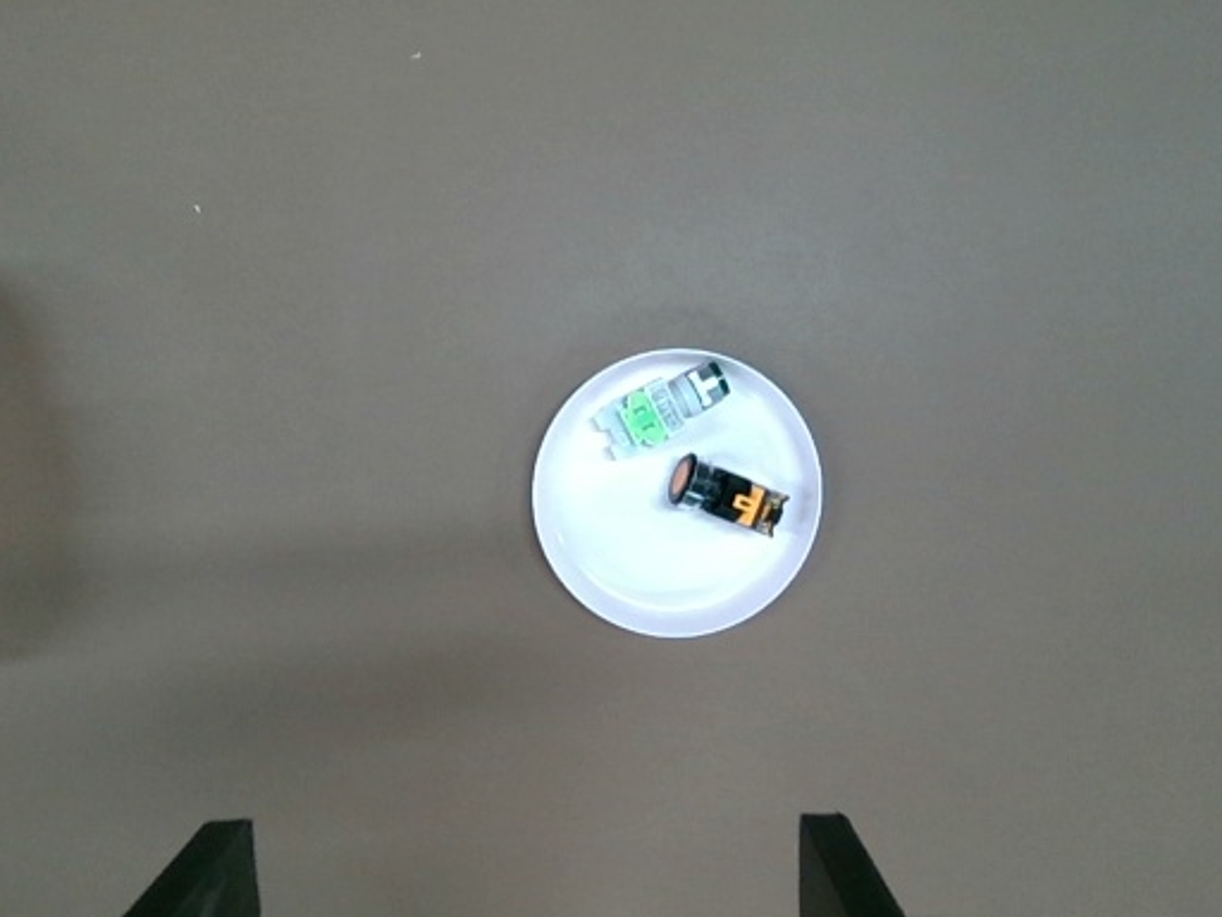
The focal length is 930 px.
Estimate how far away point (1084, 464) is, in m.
0.61
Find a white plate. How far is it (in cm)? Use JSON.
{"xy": [659, 567], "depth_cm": 60.6}
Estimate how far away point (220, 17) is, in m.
0.56
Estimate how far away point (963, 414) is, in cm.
60.1
